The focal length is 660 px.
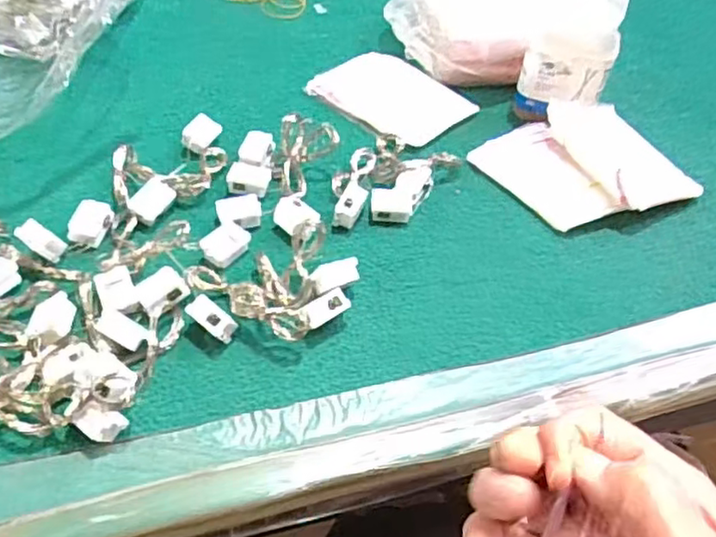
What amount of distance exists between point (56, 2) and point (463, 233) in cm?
40.0

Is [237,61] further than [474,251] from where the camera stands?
Yes

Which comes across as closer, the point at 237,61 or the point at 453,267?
the point at 453,267

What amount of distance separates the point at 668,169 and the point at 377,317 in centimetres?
24.8

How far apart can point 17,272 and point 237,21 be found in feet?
1.09

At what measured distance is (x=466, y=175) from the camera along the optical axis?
47.9cm

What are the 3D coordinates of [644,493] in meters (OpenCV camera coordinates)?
(0.091, 0.072, 0.209)

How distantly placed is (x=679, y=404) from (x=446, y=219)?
0.602 feet

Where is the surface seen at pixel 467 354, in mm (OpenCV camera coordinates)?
(64, 50, 381)

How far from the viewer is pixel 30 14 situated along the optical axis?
1.789 feet

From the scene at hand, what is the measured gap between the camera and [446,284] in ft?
1.36

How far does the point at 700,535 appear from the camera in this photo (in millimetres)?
203

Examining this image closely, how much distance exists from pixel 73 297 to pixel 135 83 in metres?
0.23

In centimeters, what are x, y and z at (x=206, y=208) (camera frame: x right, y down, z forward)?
(-10.3, -4.1, 44.7)

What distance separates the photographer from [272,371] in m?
0.37

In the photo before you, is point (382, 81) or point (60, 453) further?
point (382, 81)

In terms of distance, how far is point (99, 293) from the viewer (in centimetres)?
37.7

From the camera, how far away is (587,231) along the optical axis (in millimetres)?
448

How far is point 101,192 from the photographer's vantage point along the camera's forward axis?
1.485ft

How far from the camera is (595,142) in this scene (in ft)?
1.55

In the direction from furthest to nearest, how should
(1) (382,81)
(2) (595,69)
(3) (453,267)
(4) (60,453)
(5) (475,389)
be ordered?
(1) (382,81), (2) (595,69), (3) (453,267), (5) (475,389), (4) (60,453)

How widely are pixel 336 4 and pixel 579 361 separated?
1.397 ft

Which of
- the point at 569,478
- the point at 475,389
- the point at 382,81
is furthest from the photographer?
the point at 382,81
